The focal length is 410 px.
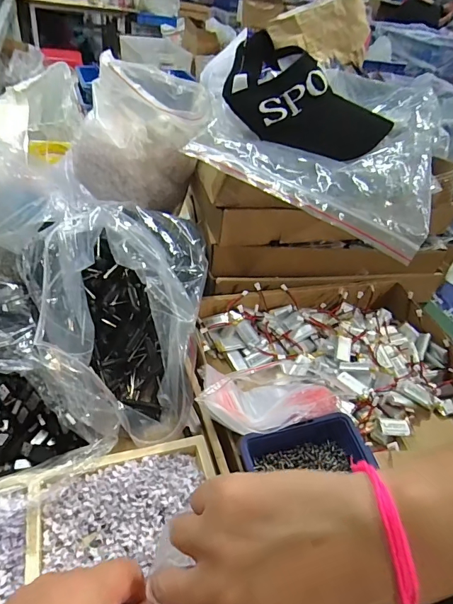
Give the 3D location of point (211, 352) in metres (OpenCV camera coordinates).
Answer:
(-0.019, 0.067, 0.543)

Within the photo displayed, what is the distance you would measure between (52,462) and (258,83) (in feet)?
1.65

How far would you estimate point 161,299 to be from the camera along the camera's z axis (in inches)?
17.88

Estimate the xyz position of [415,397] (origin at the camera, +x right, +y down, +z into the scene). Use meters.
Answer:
(0.232, 0.117, 0.499)

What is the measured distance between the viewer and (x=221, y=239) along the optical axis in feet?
1.85

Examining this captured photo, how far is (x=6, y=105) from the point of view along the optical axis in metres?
1.14

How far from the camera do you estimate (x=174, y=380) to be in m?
0.45

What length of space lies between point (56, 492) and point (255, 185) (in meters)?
0.39

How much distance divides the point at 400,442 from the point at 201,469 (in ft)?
0.79

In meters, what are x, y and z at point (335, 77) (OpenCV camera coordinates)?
(0.364, -0.749, 1.357)

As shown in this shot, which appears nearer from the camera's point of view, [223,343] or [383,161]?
[383,161]

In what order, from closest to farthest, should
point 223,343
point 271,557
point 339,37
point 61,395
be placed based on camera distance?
point 271,557 < point 61,395 < point 223,343 < point 339,37

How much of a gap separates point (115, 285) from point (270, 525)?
1.185 feet

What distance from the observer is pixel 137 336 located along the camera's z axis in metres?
0.49

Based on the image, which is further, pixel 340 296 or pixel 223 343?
pixel 340 296

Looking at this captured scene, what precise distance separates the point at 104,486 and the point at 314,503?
0.26m

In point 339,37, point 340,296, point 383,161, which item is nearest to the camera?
point 383,161

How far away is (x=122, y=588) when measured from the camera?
8.18 inches

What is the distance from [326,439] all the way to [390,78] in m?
2.00

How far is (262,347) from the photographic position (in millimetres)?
540

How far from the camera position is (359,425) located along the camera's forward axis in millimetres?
452

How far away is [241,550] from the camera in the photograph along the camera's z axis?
17.6 cm

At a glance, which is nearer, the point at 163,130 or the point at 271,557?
the point at 271,557
